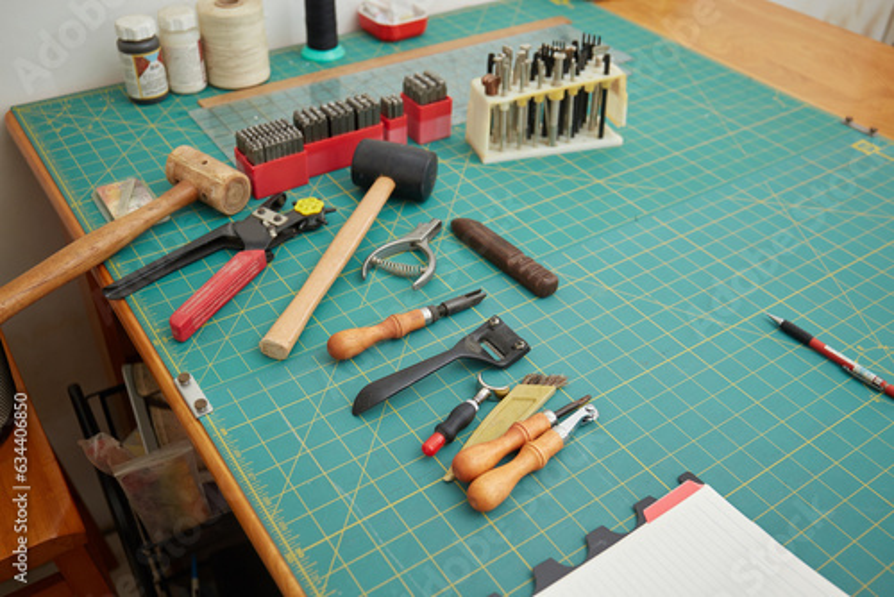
Question: Any idea how far the small white bottle at (183, 49) is from the black cylindrical container at (142, 59)?
a. 1.2 in
b. 3.3 in
c. 5.5 in
d. 2.0 in
Answer: d

Question: Any idea how far the revolving hole punch at (236, 269) is from the surface at (501, 65)?
a. 9.0 in
b. 5.7 in
c. 14.3 in
Answer: c

Question: Any idea how far the surface at (692, 315) is from the mallet wooden handle at (326, 272)?
a. 13.6 in
b. 3.4 in
c. 6.8 in
Answer: a

